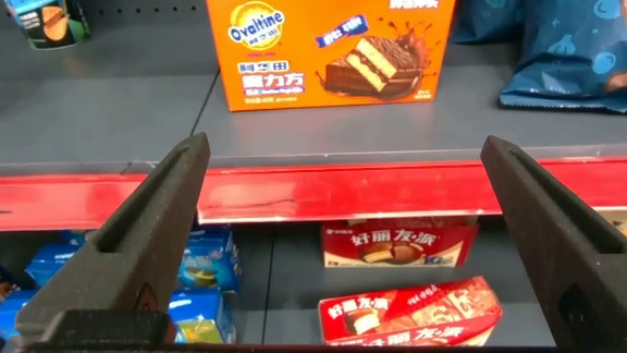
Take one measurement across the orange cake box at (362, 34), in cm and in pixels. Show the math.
Real size: about 17.8 cm
Edges: (214, 41), (448, 31)
Size in pixels = sqrt((448 - 214)^2 + (41 - 31)^2) = 234 px
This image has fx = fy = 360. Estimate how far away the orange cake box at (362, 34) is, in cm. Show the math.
Distance = focal length * real size / size in pixels = 360 * 17.8 / 234 = 27.4 cm
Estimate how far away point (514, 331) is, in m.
0.561
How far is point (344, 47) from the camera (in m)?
0.275
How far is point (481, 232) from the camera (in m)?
0.703
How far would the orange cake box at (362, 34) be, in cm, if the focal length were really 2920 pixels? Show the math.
Distance = focal length * real size / size in pixels = 2920 * 17.8 / 234 = 222.1 cm
